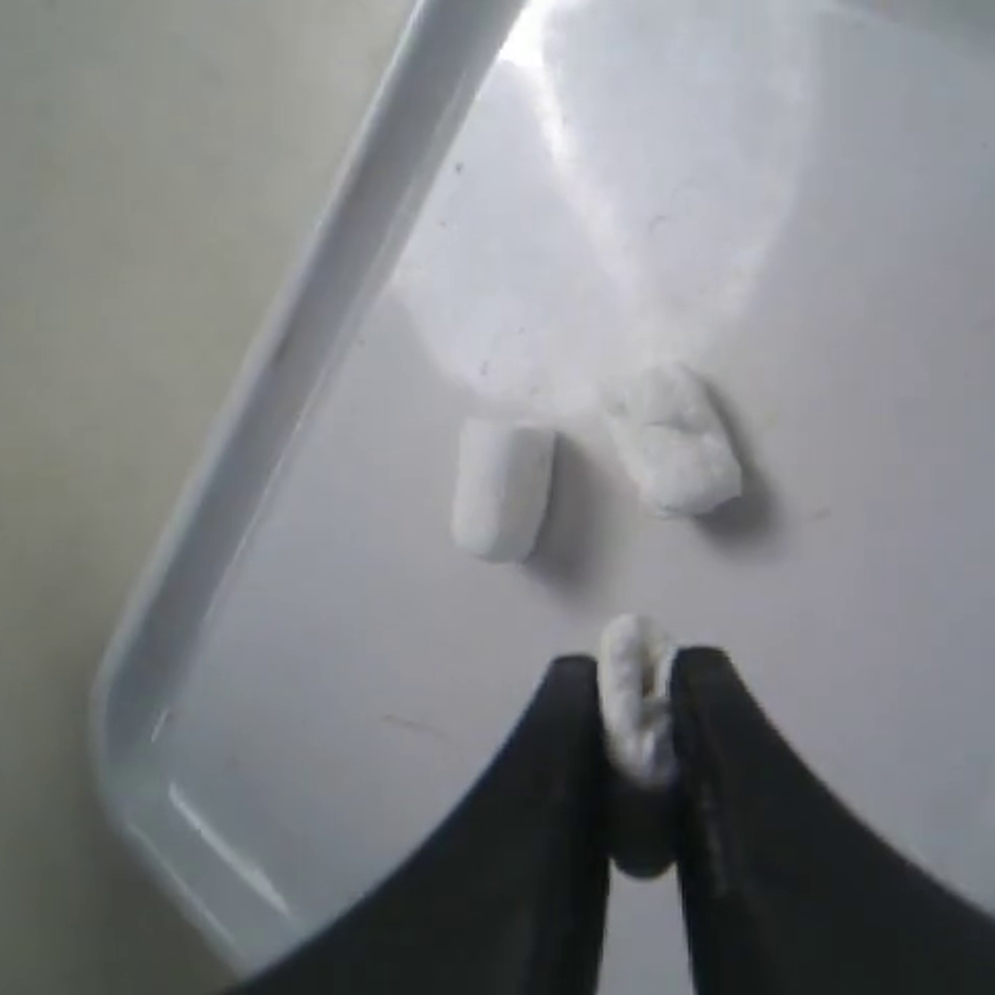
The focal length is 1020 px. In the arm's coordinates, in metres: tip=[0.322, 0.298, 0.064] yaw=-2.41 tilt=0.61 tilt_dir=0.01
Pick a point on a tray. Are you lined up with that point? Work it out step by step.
Tray: pixel (967, 249)
Going straight down, the gripper lands at: (813, 656)
Error right in the picture ~ 0.025 m
Error up in the picture ~ 0.071 m
Picture right, in the arm's axes = (cos(yaw), sin(yaw)) = (cos(-2.41), sin(-2.41)) = (-0.744, -0.668)
Picture up, in the arm's axes = (-sin(yaw), cos(yaw)) = (0.668, -0.744)
Move = error right * picture right + error up * picture up = 0.025 * (-0.744, -0.668) + 0.071 * (0.668, -0.744) = (0.029, -0.070) m
Target = tip + move = (0.322, 0.298) + (0.029, -0.070) = (0.351, 0.228) m
Distance to move = sqrt(0.029**2 + (-0.070)**2) = 0.076 m
Lined up (within 0.02 m)? 0.076 >= 0.02, so no
